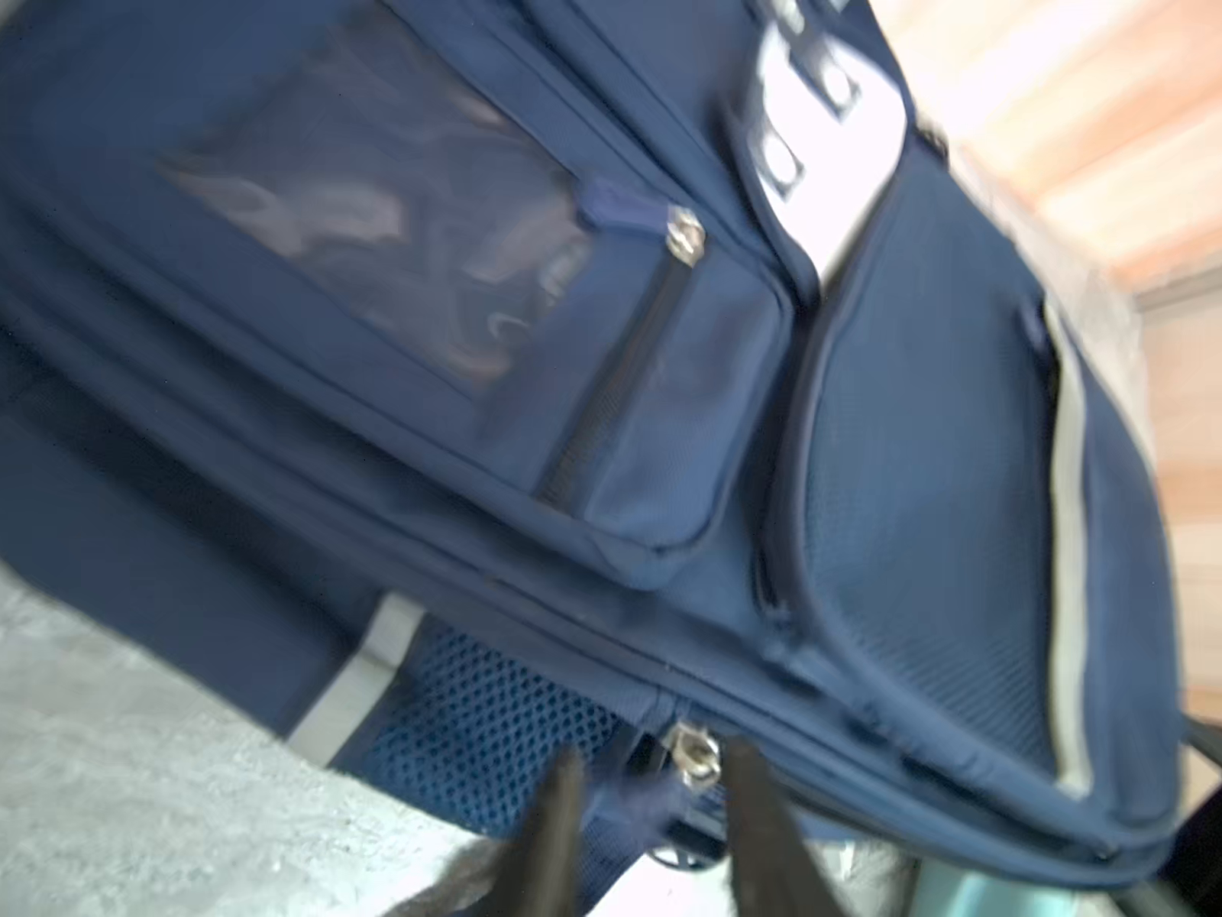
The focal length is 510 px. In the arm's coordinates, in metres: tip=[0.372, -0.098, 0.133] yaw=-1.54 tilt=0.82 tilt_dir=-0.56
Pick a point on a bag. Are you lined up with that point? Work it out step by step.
Bag: pixel (538, 319)
Spot straight below the gripper: (650, 767)
Offset right in the picture: about -0.014 m
Offset up in the picture: about 0.089 m
Picture right, in the arm's axes = (cos(yaw), sin(yaw)) = (cos(-1.54), sin(-1.54)) = (0.031, -1.000)
Picture up, in the arm's axes = (-sin(yaw), cos(yaw)) = (1.000, 0.031)
Move = offset right * picture right + offset up * picture up = -0.014 * (0.031, -1.000) + 0.089 * (1.000, 0.031) = (0.089, 0.017) m
New position = tip + move = (0.372, -0.098) + (0.089, 0.017) = (0.461, -0.081) m
Distance to move = sqrt(0.089^2 + 0.017^2) = 0.091 m
Lined up (within 0.02 m)? 0.091 >= 0.02, so no
